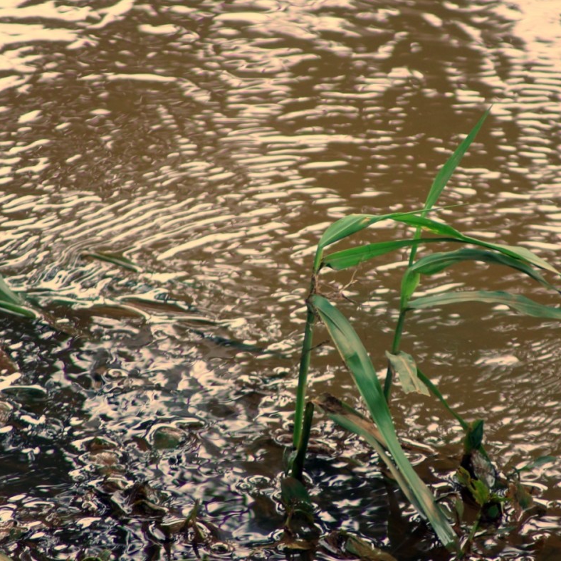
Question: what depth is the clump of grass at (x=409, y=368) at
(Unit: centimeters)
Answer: approx. 174.2 cm

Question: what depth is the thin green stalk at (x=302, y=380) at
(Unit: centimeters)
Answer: approx. 182.3 cm

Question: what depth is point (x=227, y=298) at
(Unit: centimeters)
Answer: approx. 229.1 cm

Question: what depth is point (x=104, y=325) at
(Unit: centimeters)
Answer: approx. 221.6 cm

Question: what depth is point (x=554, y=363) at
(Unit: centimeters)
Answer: approx. 215.9 cm

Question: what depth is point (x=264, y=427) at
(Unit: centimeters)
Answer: approx. 202.1 cm

